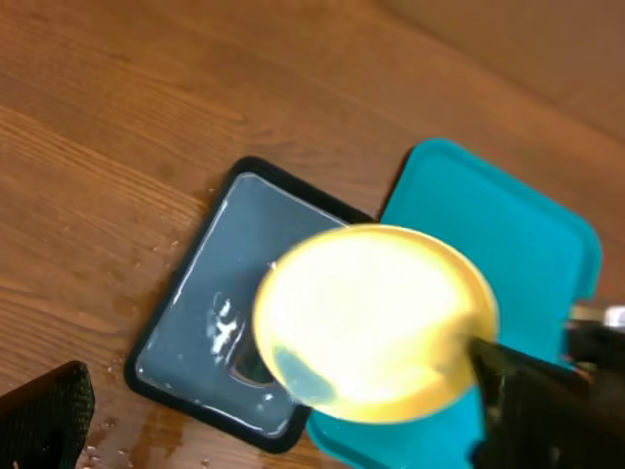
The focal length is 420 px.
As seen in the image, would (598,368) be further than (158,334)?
No

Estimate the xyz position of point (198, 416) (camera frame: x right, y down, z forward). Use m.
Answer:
(-0.117, 0.187, 0.428)

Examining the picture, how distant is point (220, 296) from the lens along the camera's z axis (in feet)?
1.509

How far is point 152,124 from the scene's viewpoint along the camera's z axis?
0.488 metres

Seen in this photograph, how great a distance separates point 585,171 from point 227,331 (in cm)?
56.6

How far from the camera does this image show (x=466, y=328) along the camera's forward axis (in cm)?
34.3

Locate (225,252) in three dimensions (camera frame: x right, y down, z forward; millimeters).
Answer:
(-98, 20, 472)

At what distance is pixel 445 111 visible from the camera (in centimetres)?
59.8

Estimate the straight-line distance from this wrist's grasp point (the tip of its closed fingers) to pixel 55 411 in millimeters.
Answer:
48

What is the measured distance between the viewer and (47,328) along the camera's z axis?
41.4cm

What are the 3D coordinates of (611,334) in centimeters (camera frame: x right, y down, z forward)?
(15.9, 5.3, 22.8)

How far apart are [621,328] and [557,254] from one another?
398 millimetres

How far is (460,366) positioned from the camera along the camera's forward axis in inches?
13.91

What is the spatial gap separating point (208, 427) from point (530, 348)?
406 mm

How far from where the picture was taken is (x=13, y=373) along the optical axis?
1.306 ft

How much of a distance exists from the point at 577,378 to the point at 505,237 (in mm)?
338

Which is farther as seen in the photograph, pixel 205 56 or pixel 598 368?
pixel 205 56

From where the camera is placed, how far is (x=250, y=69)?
21.08 inches

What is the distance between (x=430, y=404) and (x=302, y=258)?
168 millimetres

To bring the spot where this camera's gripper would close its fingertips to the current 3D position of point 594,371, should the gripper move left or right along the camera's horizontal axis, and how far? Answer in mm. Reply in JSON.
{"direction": "right", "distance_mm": 158}

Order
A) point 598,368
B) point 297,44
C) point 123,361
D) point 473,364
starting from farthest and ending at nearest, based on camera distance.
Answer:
point 297,44, point 123,361, point 473,364, point 598,368

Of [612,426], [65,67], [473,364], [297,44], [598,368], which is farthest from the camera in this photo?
[297,44]

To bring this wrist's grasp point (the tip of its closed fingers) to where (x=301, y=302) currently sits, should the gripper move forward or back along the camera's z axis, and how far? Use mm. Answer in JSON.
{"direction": "forward", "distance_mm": 245}

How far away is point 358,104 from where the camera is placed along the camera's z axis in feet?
1.850

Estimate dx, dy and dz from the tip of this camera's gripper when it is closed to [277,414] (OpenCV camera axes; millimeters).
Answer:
(-33, 158, 354)

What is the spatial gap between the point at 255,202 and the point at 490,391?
30.6 centimetres

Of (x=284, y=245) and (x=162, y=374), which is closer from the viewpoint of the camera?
(x=162, y=374)
